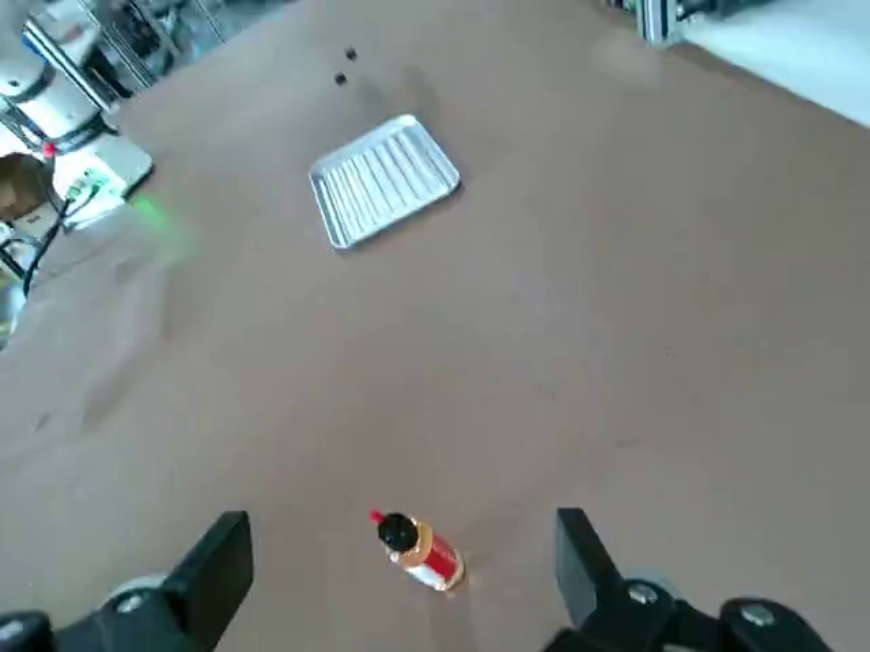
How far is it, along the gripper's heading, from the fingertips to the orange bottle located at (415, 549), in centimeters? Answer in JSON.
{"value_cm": 18.0}
